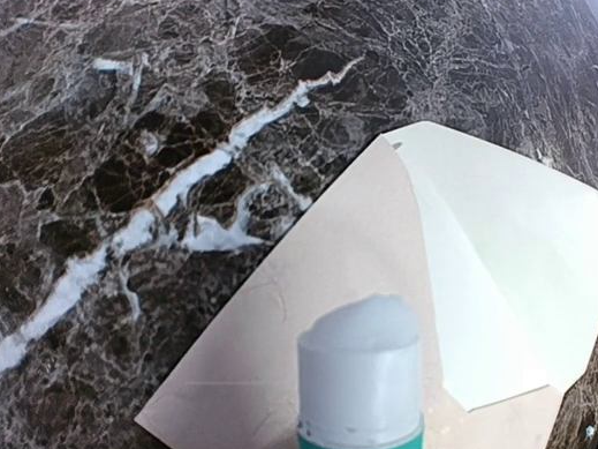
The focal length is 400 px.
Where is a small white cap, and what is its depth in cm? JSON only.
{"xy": [360, 351], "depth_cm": 5.8}
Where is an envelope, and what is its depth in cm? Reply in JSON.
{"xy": [445, 221], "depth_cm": 14.0}
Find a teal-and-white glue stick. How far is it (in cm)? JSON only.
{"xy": [360, 423], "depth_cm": 5.7}
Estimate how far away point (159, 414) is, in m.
0.078
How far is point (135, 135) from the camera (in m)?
0.084
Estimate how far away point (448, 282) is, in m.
0.136
